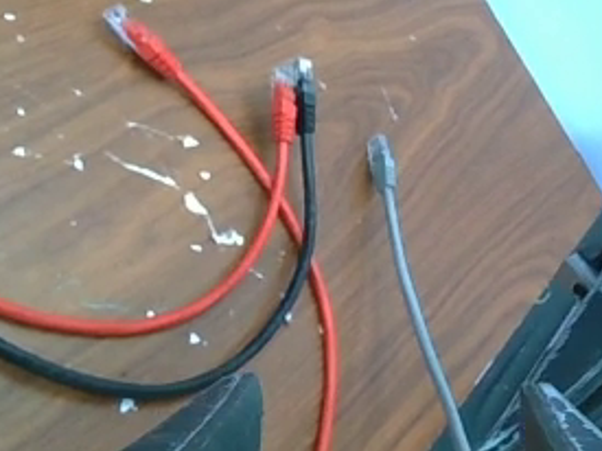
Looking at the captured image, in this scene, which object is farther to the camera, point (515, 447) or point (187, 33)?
point (187, 33)

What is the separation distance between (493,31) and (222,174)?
14.82 inches

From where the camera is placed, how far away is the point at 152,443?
0.364 ft

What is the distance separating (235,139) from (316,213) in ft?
0.193

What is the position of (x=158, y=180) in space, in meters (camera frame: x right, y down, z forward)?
(-0.066, -0.021, 0.421)

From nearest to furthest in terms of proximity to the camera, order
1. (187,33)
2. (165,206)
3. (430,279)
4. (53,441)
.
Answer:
(53,441)
(165,206)
(187,33)
(430,279)

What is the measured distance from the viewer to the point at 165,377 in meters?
0.379

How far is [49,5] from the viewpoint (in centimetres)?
42.2

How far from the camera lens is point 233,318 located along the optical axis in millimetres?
417

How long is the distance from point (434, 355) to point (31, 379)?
0.236 meters

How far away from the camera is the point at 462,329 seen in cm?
53.4

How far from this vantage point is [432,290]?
0.528m

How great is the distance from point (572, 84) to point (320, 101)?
0.354 meters

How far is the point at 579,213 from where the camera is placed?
703mm

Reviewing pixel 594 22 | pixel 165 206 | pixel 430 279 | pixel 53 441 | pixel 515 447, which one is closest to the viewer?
pixel 515 447

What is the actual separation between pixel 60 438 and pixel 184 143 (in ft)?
0.538

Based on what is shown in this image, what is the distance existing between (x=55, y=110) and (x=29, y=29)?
4.0cm

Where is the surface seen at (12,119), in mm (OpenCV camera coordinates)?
(-120, -45, 384)

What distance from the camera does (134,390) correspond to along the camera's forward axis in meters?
0.363

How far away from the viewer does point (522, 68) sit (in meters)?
0.739

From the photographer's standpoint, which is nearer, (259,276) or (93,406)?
(93,406)

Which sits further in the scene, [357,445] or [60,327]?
[357,445]

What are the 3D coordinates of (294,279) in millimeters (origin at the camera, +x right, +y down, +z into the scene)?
(-2, 27, 441)
